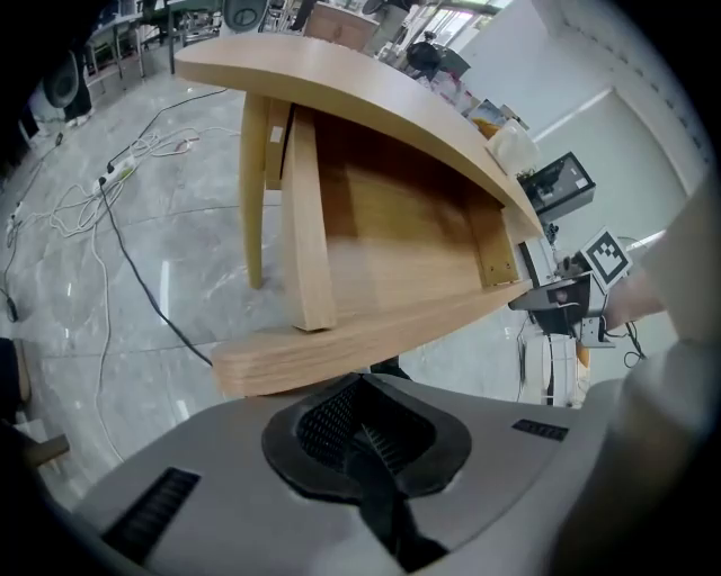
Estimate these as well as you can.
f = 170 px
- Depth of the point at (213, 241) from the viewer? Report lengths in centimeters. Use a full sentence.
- Relative to the camera, the point at (213, 241) sits at a depth of 42.6 centimeters.
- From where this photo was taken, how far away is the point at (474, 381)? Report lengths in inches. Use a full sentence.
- From the viewpoint of this photo, the point at (474, 381) is 29.5 inches away.
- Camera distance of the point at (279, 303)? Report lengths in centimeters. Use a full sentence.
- The range from the camera to the point at (279, 303) is 47.1 centimeters.
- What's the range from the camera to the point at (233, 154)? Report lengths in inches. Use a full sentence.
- The distance between the lens and the point at (233, 154) is 20.6 inches.
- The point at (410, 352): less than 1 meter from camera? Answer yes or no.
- Yes
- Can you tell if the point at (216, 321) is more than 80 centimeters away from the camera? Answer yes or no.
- No
